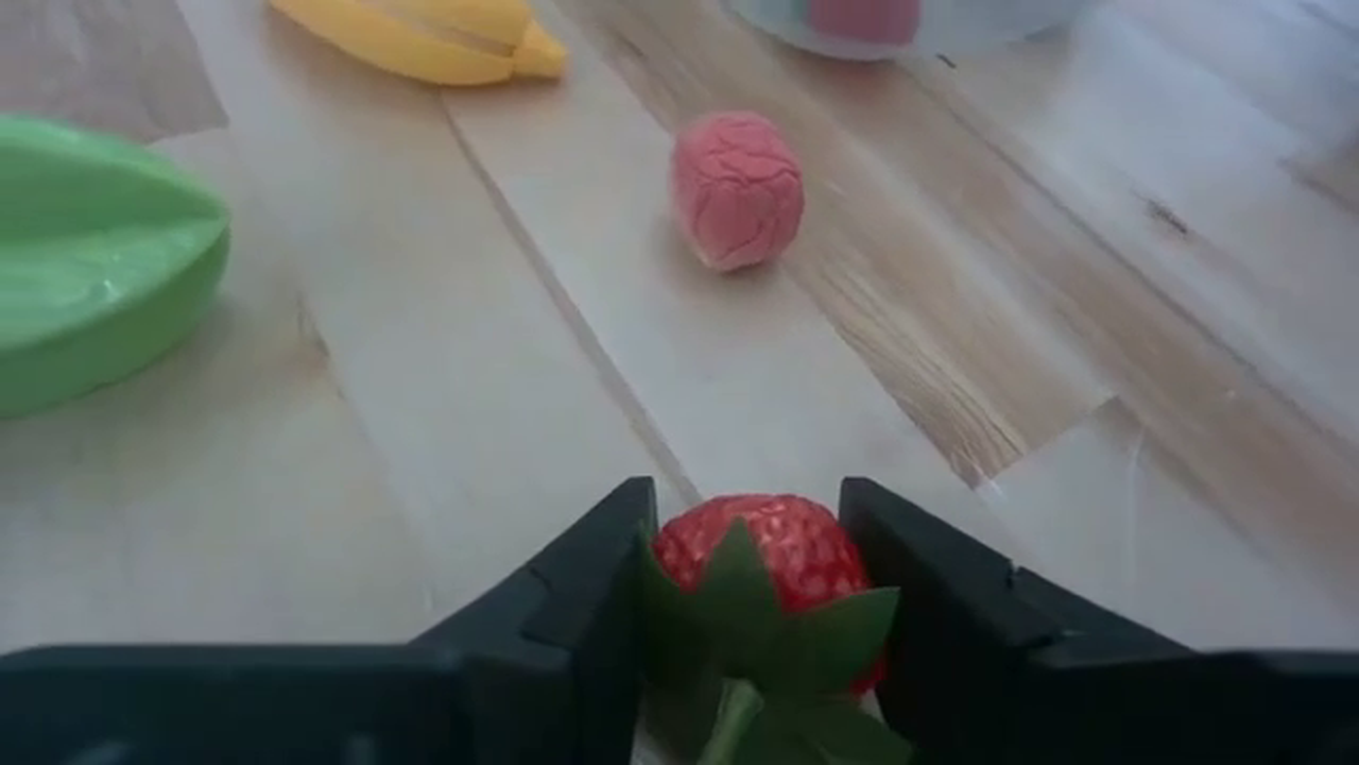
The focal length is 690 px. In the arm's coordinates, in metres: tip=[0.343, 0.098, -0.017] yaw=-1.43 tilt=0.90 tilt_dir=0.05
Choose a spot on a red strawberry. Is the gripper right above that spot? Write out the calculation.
Red strawberry: pixel (757, 557)
Where the gripper would land: (741, 520)
Gap right in the picture ≈ -0.004 m
Gap up in the picture ≈ -0.017 m
Picture right, in the arm's axes = (cos(yaw), sin(yaw)) = (cos(-1.43), sin(-1.43)) = (0.140, -0.990)
Picture up, in the arm's axes = (-sin(yaw), cos(yaw)) = (0.990, 0.140)
Move = gap right * picture right + gap up * picture up = -0.004 * (0.140, -0.990) + (-0.017) * (0.990, 0.140) = (-0.017, 0.002) m
New position = tip + move = (0.343, 0.098) + (-0.017, 0.002) = (0.326, 0.100) m
Distance to move = sqrt((-0.017)^2 + 0.002^2) = 0.017 m
Lined up (within 0.02 m)? 0.017 < 0.02, so yes
